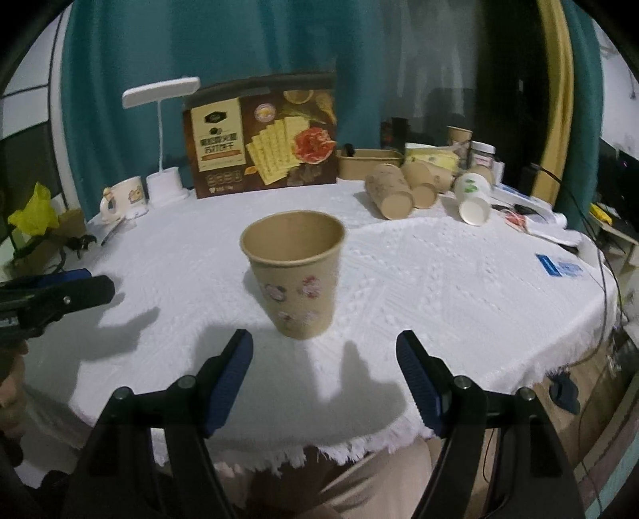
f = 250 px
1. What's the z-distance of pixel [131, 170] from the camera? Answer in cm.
51.6 centimetres.
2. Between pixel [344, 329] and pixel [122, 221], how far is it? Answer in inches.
22.8 inches.
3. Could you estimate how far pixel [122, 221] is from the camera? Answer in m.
0.435 metres.
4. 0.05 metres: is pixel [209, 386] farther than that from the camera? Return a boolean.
True
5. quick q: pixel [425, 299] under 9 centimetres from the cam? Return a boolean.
False
